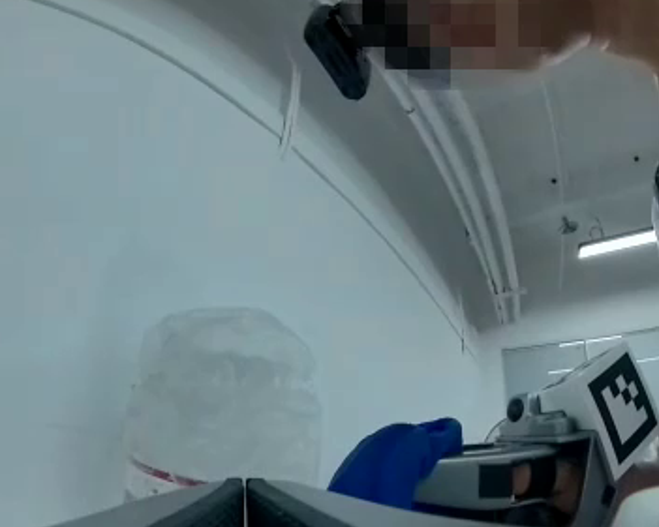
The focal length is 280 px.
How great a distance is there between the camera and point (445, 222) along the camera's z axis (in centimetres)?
275.2

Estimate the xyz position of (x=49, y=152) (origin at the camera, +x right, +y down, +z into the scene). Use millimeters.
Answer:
(-458, -238, 348)

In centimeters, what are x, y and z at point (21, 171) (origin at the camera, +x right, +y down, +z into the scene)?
(-47.3, -19.7, 29.8)

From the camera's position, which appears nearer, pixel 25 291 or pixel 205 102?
pixel 25 291

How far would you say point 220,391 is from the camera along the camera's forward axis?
0.230 metres

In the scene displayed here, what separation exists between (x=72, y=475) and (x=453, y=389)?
7.403ft

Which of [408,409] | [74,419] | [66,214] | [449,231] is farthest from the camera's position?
[449,231]

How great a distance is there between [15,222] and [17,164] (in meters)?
0.116

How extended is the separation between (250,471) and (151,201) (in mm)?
512

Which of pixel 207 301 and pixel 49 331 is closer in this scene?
pixel 49 331

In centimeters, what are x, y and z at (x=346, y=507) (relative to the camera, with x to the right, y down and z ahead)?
(1.0, 7.3, 6.9)

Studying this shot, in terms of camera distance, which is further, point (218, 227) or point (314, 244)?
point (314, 244)

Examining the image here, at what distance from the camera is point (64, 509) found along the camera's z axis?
170 mm

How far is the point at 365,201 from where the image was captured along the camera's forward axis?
1389 millimetres

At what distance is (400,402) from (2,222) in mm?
1361

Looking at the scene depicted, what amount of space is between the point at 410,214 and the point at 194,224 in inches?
69.04

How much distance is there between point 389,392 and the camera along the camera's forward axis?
1066 mm

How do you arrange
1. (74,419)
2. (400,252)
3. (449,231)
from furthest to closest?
1. (449,231)
2. (400,252)
3. (74,419)

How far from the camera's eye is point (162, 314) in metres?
0.428

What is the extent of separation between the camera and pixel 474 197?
1931mm

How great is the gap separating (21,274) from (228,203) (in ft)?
1.542

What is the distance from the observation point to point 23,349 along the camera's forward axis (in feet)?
0.735

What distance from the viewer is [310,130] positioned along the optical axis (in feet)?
4.013
